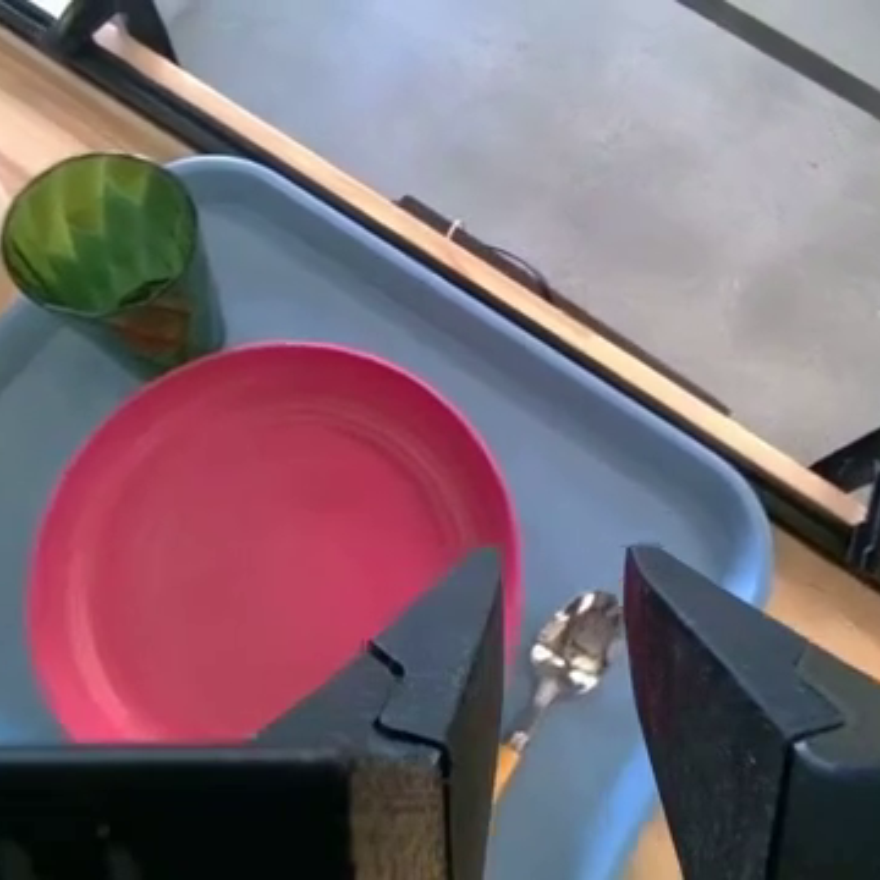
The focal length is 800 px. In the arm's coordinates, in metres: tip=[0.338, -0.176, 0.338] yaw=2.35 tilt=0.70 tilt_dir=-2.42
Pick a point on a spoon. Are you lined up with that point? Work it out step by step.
Spoon: pixel (570, 651)
Where the gripper would land if lowered straight down: (478, 685)
Error right in the image ≈ 0.049 m
Error up in the image ≈ 0.017 m
Image right, in the arm's axes = (cos(yaw), sin(yaw)) = (cos(2.35), sin(2.35)) = (-0.703, 0.711)
Image up, in the arm's axes = (-sin(yaw), cos(yaw)) = (-0.711, -0.703)
Move = error right × image right + error up × image up = 0.049 × (-0.703, 0.711) + 0.017 × (-0.711, -0.703) = (-0.047, 0.023) m
Goal = tip + move = (0.338, -0.176) + (-0.047, 0.023) = (0.291, -0.153) m
Length of the move = √((-0.047)² + 0.023²) = 0.052 m
Lined up (within 0.02 m)? 0.052 ≥ 0.02, so no
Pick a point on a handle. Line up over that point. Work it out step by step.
Handle: pixel (876, 463)
Where the gripper would land if lowered straight down: (478, 685)
Error right in the image ≈ 0.239 m
Error up in the image ≈ 0.131 m
Image right, in the arm's axes = (cos(yaw), sin(yaw)) = (cos(2.35), sin(2.35)) = (-0.703, 0.711)
Image up, in the arm's axes = (-sin(yaw), cos(yaw)) = (-0.711, -0.703)
Move = error right × image right + error up × image up = 0.239 × (-0.703, 0.711) + 0.131 × (-0.711, -0.703) = (-0.261, 0.078) m
Goal = tip + move = (0.338, -0.176) + (-0.261, 0.078) = (0.077, -0.098) m
Length of the move = √((-0.261)² + 0.078²) = 0.272 m
Already lined up (within 0.02 m)? 0.272 ≥ 0.02, so no
